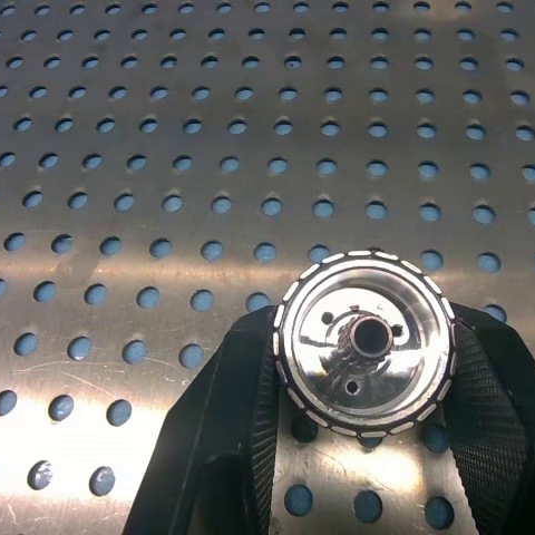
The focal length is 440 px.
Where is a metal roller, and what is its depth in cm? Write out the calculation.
Pixel: (363, 340)
Opposite edges: (365, 251), (365, 436)
Span in pixels = 436 - 251 = 185 px
Actual span ≈ 3.7 cm
Depth = focal length · actual span / span in pixels = 440 · 3.7 / 185 = 8.8 cm
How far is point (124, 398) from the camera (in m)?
0.112
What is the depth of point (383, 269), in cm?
9.3
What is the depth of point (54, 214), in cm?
14.0
